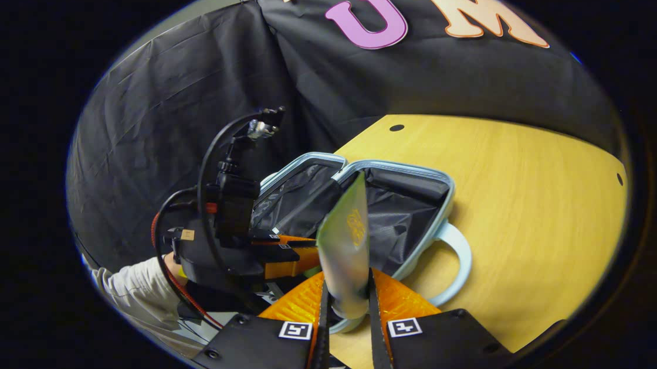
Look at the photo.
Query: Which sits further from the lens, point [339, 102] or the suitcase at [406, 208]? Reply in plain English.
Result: When the suitcase at [406, 208] and point [339, 102] are compared by camera distance, the farther is point [339, 102].
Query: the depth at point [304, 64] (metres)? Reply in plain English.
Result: The range from the camera to point [304, 64] is 0.704 metres.
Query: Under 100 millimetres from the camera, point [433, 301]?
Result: No
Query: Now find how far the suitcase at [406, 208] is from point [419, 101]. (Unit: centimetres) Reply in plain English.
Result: The estimated distance from the suitcase at [406, 208] to point [419, 101] is 47.5 centimetres.
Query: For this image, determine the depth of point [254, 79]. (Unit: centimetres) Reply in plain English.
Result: Point [254, 79] lies at roughly 67.8 centimetres from the camera.
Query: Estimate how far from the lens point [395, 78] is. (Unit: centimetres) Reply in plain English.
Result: The distance between the lens and point [395, 78] is 52.9 centimetres.
